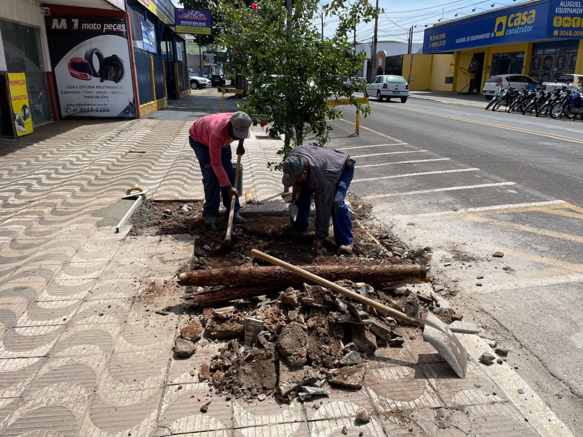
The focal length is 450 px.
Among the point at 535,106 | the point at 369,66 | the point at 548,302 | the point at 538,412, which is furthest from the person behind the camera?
the point at 369,66

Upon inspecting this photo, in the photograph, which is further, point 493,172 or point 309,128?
point 493,172

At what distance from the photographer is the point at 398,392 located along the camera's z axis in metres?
2.86

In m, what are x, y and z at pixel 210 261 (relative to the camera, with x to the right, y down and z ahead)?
(-0.87, 0.46, 4.84)

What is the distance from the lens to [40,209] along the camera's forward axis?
6.46 metres

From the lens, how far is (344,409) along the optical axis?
2703mm

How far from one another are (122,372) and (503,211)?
538 cm

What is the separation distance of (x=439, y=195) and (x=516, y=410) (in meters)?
4.83

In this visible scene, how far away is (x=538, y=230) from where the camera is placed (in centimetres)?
558

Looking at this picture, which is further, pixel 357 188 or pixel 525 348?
pixel 357 188

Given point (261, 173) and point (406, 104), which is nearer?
point (261, 173)

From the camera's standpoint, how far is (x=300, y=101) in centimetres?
607

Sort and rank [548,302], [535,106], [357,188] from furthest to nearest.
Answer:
[535,106]
[357,188]
[548,302]

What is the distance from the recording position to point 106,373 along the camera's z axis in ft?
9.81

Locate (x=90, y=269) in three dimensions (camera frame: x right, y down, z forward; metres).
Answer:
(-1.99, 0.51, 4.48)

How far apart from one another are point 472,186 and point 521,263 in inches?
122

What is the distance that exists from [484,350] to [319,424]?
1.44 metres

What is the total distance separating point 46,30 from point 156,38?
741 centimetres

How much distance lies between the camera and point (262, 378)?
2910 mm

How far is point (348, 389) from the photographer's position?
9.43ft

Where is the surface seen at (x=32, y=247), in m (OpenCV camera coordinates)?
(-2.92, 0.32, 5.07)

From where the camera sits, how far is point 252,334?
3.27 meters

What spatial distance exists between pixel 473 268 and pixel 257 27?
428 centimetres
